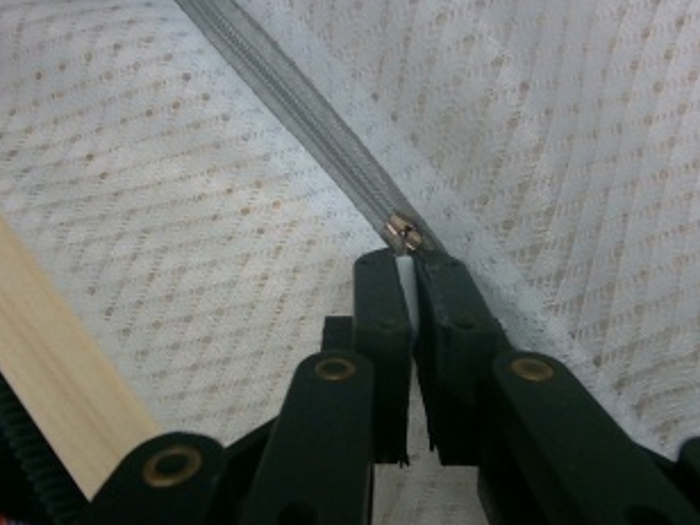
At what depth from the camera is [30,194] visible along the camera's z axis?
0.447 ft

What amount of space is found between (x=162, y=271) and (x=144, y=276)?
0.011 m

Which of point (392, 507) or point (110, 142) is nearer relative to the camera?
point (392, 507)

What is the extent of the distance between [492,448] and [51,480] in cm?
12.6

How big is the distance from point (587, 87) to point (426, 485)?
0.312ft

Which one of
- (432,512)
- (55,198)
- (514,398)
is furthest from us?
(55,198)

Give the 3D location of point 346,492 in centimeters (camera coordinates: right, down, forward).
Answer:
(0.0, 2.2, 4.8)

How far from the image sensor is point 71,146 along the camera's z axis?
0.448 ft

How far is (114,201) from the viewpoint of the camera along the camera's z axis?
0.120 metres

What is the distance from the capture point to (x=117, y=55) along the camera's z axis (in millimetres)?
134

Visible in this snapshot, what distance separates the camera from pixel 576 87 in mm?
114

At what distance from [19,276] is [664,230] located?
0.538ft

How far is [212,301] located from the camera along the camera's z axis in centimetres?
11.1

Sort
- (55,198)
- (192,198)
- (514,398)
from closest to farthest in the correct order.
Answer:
(514,398) < (192,198) < (55,198)

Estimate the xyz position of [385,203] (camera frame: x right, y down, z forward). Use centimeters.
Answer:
(0.7, -1.2, 10.2)

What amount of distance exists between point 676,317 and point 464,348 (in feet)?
0.224

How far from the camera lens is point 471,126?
120mm

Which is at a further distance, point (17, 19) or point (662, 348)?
point (17, 19)

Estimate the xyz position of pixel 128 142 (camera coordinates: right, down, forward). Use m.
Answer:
(-0.054, -0.030, 0.122)

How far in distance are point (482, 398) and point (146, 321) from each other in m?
0.092

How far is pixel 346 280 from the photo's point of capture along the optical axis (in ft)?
0.334

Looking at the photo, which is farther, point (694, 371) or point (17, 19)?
point (17, 19)

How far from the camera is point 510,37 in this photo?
0.115 m
